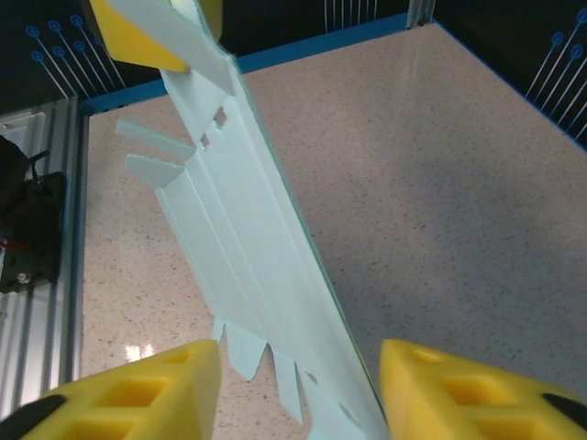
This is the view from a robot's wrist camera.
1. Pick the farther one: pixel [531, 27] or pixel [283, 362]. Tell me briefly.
Probably pixel [531, 27].
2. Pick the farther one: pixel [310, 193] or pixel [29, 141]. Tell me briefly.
Probably pixel [29, 141].
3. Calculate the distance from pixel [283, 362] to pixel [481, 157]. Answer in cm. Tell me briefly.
Estimated: 42.3 cm.
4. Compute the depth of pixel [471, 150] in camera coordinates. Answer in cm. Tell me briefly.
52.1 cm.
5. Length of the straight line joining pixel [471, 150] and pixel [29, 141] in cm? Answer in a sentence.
It comes to 74.0 cm.
